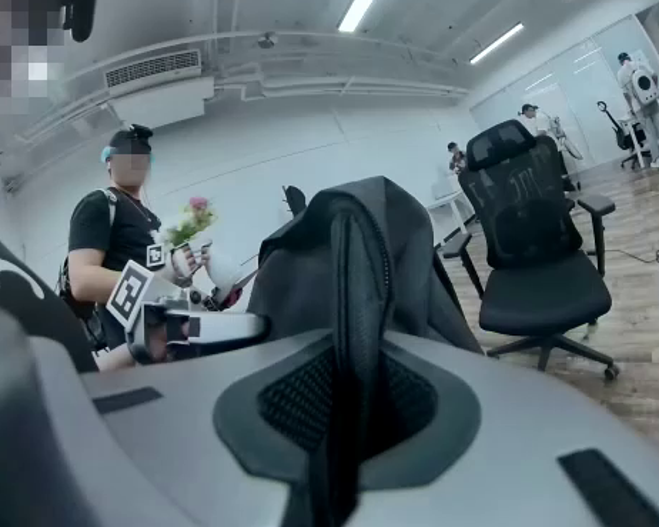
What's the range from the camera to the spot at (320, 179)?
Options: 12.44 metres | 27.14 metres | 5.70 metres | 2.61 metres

2.61 metres

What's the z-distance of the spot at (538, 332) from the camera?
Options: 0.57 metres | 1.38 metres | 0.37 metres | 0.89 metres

0.57 metres

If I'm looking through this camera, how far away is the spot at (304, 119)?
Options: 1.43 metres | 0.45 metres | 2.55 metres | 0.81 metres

2.55 metres

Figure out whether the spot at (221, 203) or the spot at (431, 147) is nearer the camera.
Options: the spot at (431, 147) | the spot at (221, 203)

the spot at (221, 203)

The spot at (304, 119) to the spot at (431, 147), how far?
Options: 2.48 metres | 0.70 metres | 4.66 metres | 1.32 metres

2.48 metres

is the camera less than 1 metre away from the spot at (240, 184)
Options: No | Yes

No

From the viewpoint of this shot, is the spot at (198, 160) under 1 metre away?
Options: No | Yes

No

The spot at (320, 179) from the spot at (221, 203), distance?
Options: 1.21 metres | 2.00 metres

1.21 metres

